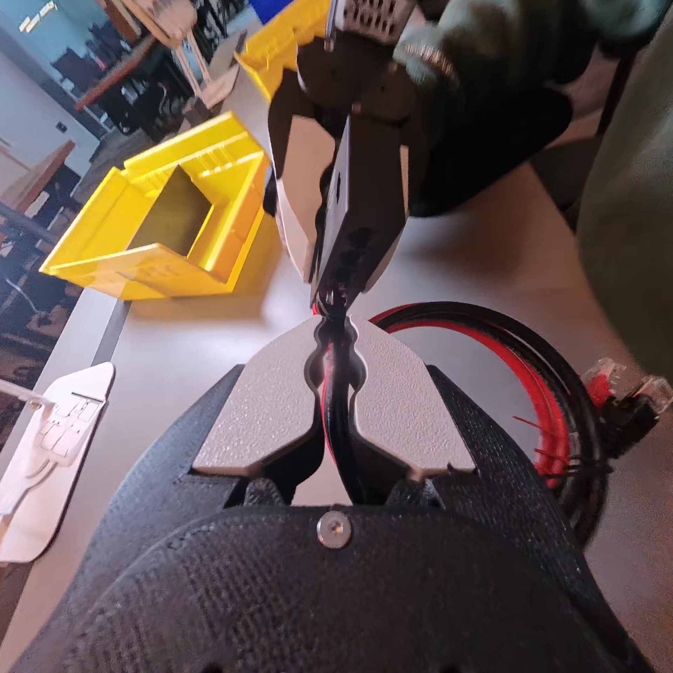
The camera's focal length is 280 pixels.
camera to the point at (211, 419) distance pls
About 75 millimeters
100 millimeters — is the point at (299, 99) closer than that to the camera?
No
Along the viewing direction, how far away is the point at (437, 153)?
About 272 millimeters
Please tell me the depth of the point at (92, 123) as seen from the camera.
About 4822 millimeters
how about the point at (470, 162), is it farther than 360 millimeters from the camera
No
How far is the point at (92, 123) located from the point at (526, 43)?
About 7174 millimeters
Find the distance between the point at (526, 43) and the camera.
About 214 millimeters
